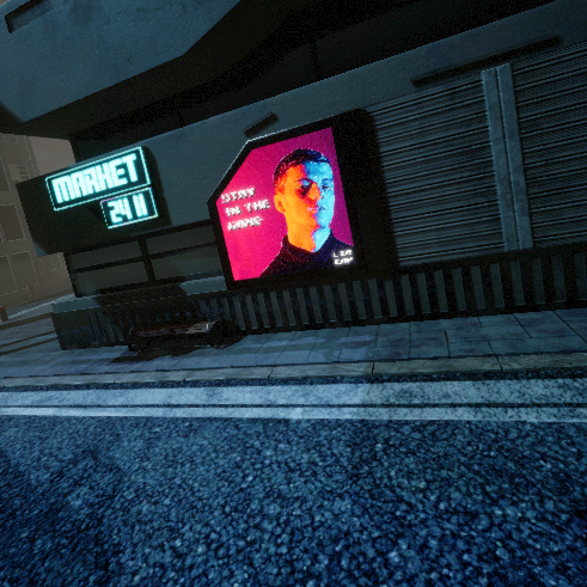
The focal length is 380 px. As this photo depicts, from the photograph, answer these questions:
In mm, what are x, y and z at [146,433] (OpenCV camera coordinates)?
(-1580, 1464, 4091)

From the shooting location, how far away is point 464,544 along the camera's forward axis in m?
2.36

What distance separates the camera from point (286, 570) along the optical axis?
93.2 inches

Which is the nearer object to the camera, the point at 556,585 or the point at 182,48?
the point at 556,585

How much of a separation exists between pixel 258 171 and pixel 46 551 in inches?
189

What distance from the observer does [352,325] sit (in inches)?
230

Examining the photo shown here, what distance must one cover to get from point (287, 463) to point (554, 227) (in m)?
4.12

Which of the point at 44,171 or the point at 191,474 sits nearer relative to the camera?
the point at 191,474

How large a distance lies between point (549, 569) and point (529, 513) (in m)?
0.35

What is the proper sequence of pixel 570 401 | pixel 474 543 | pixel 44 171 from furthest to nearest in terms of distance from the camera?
1. pixel 44 171
2. pixel 570 401
3. pixel 474 543

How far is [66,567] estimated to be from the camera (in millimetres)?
2628

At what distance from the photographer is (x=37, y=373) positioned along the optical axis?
659 centimetres

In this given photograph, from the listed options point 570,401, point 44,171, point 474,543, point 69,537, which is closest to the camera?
point 474,543

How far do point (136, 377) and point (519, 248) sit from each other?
5.45m

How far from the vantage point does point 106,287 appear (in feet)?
24.6

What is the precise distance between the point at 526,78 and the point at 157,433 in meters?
5.67

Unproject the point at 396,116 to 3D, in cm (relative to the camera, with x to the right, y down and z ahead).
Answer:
(130, -229, 485)

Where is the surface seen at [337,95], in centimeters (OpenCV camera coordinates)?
(58, -269, 500)

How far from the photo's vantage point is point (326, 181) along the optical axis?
17.6 feet

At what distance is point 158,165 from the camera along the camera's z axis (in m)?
6.02

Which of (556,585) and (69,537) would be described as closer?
(556,585)

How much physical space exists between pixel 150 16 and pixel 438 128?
180 inches

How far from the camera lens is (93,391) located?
553 cm
